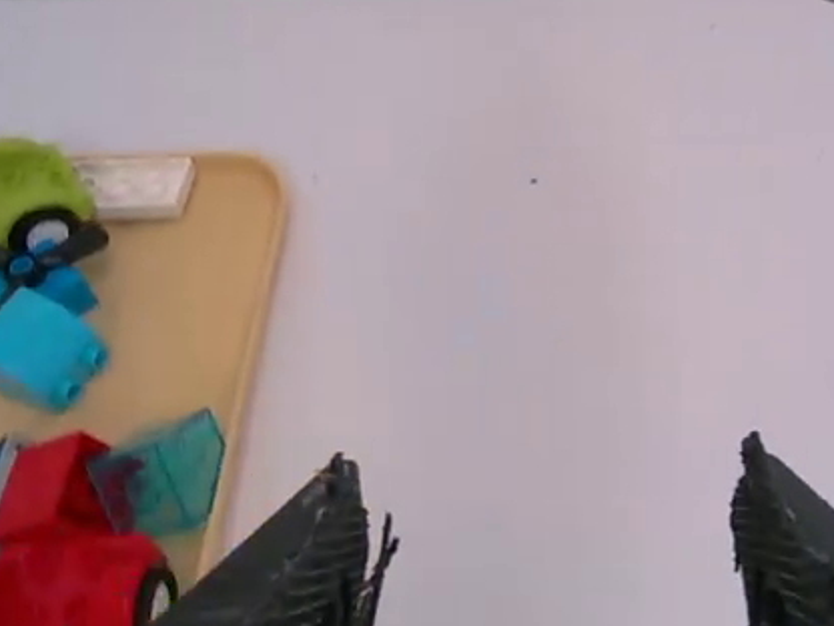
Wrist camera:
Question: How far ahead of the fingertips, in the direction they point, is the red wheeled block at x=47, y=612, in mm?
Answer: 84

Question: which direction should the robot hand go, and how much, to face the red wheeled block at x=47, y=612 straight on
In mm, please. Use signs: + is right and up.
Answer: -144, -133

